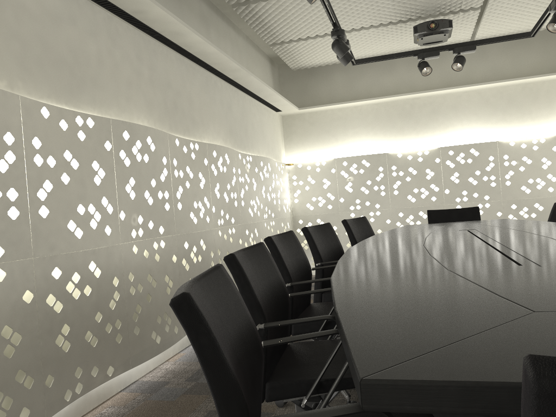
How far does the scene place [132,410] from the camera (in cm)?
222

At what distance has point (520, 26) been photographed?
4810 millimetres

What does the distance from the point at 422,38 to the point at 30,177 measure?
351 centimetres

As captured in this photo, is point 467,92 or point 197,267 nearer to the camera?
point 197,267

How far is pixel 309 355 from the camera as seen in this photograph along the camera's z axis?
5.24ft

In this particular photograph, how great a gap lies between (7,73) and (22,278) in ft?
2.71

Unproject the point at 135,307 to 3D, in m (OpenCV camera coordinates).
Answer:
(-0.76, 0.53, 2.57)

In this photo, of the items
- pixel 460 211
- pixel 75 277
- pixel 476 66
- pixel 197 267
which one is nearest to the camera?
pixel 75 277

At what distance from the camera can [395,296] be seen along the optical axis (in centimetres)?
110

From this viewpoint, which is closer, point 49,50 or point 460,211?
point 49,50

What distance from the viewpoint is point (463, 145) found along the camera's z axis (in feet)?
17.5

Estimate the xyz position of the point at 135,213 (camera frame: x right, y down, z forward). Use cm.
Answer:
(-79, 3, 266)

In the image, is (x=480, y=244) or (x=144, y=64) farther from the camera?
(x=144, y=64)

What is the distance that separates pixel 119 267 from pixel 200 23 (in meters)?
2.26

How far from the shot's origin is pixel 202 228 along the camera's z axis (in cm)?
340

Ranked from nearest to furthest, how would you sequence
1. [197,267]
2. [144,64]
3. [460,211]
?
[144,64] → [197,267] → [460,211]

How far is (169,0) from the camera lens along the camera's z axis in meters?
3.35

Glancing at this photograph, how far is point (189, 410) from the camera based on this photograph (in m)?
2.17

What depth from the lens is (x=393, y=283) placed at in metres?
1.27

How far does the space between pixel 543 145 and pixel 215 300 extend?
5.18m

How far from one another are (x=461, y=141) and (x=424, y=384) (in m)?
5.36

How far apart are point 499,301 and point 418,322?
22 cm

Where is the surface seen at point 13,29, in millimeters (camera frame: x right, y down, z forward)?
(-1093, -739, 1989)
